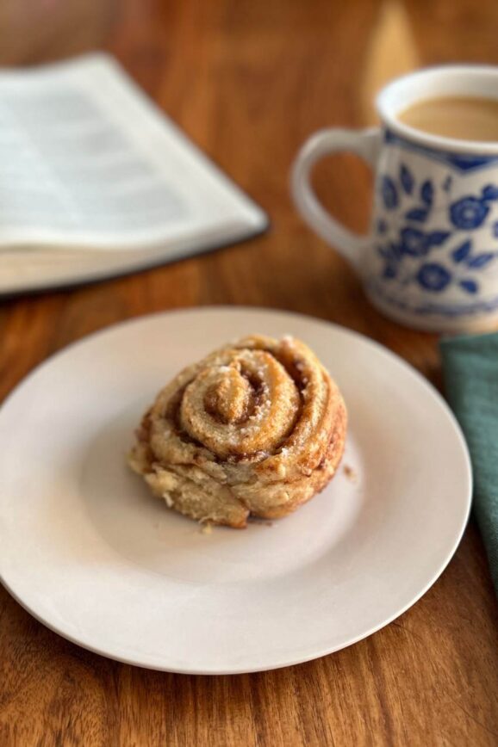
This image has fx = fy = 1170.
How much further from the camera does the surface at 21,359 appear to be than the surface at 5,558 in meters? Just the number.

0.129

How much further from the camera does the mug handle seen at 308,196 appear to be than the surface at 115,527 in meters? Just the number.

0.148

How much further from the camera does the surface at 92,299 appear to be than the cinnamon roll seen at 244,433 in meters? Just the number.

0.147

